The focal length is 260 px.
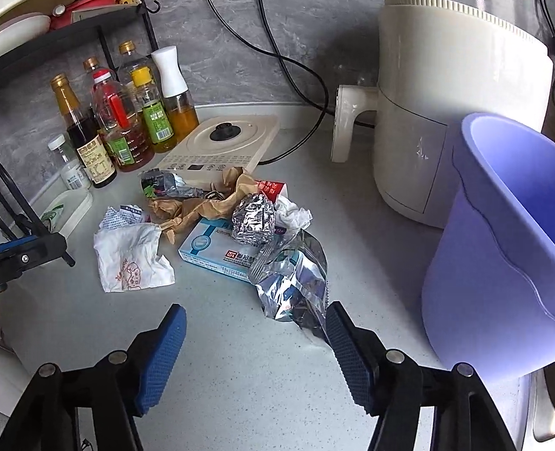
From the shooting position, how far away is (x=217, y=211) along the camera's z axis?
27.1 cm

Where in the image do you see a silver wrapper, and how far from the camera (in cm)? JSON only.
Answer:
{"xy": [292, 282], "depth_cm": 20.8}

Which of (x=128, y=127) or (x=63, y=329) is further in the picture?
(x=128, y=127)

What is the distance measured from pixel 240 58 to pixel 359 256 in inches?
16.28

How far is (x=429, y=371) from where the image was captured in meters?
0.068

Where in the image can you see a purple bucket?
[510,253]

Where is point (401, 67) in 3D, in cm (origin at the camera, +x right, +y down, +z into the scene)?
(12.2, -15.1, 19.6)

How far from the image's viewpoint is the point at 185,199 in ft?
1.075

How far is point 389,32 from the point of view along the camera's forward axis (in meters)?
0.193

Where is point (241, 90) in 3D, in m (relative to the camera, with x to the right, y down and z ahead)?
(-0.067, -0.275, 0.476)

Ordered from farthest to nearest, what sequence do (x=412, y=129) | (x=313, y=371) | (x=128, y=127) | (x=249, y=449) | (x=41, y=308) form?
(x=128, y=127), (x=41, y=308), (x=412, y=129), (x=313, y=371), (x=249, y=449)

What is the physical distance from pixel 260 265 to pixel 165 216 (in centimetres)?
16.9

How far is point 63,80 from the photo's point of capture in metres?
0.287

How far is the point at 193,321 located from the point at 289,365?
0.102 metres

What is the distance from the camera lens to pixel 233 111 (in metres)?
0.503

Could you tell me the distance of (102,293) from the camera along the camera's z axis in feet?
0.859

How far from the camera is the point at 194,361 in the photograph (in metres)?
0.204

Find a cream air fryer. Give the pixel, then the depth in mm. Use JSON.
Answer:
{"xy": [459, 109], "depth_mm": 175}

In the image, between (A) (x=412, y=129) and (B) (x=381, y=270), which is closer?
(A) (x=412, y=129)

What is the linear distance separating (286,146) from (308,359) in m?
0.349
